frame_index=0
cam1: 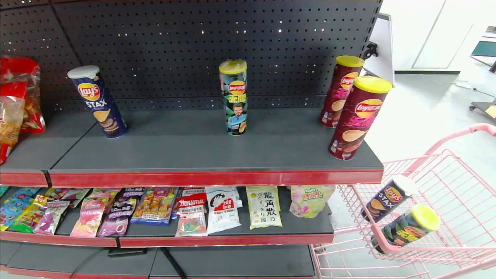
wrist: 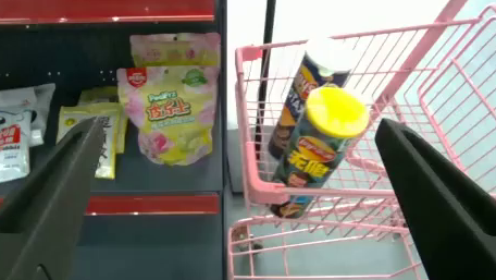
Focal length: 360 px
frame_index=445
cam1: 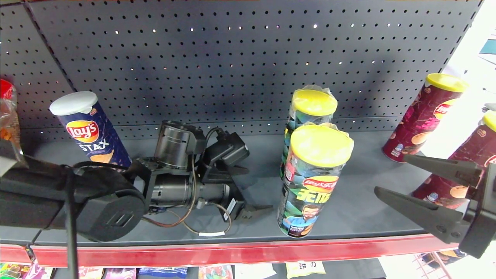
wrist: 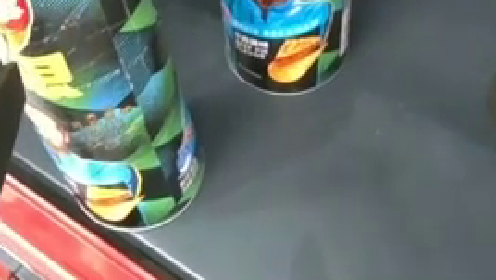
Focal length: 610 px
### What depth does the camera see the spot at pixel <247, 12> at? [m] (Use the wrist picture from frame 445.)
0.270 metres.

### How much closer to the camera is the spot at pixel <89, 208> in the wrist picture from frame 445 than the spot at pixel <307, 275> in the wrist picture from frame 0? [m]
0.833 metres.

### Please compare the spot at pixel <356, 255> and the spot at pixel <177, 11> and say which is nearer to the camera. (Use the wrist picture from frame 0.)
The spot at pixel <177, 11>.

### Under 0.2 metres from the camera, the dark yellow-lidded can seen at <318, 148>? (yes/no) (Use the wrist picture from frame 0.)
No.

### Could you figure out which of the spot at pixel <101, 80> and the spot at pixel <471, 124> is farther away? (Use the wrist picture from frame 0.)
The spot at pixel <471, 124>.

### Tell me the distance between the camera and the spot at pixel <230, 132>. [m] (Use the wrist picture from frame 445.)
0.299 metres.

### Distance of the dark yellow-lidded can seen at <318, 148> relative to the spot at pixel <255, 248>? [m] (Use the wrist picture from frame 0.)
0.736 metres.

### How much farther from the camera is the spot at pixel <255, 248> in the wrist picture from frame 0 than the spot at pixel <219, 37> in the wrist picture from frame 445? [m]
0.745 metres.

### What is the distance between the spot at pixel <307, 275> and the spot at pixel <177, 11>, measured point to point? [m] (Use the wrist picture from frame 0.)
0.932 metres.

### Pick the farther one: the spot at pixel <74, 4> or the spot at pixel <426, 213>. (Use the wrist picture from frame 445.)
The spot at pixel <426, 213>.

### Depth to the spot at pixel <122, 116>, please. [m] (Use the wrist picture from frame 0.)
0.746 metres.

